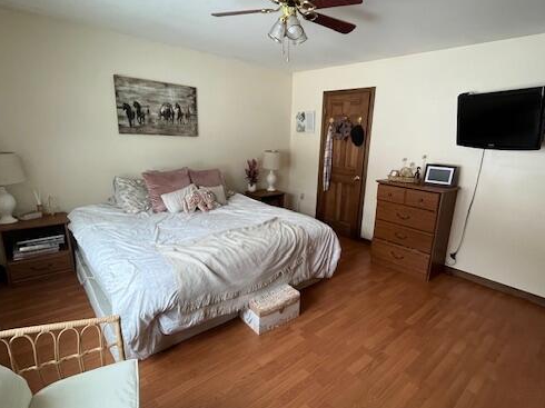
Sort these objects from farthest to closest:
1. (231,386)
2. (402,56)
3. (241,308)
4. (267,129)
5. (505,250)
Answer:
(267,129), (402,56), (505,250), (241,308), (231,386)

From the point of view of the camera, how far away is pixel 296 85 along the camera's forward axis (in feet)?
14.8

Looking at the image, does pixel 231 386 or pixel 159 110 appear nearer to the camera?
pixel 231 386

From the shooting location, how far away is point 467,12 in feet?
6.49

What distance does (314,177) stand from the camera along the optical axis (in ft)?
14.6

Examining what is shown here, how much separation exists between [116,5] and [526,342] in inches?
157

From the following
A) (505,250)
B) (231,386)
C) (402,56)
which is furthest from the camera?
(402,56)

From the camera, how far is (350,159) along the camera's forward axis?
3855 millimetres

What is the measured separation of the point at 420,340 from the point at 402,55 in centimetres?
291

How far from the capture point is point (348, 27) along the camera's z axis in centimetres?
192

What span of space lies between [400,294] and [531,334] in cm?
97

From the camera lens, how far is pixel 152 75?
334cm

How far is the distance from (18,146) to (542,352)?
454cm

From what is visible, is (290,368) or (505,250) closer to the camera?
(290,368)

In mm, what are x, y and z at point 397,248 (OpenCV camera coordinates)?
(1365, 484, 2988)

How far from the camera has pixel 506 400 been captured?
1.49m

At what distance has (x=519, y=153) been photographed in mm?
2385

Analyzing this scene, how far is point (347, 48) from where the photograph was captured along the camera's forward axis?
118 inches

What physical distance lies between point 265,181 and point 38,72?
2.85 meters

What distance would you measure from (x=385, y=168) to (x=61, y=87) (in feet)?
11.4

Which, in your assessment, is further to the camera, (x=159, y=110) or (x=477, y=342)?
(x=159, y=110)

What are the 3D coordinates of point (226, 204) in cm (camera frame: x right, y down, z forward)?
(-50, 1, 330)

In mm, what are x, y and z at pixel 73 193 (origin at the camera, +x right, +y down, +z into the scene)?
(-1992, -95, 3123)
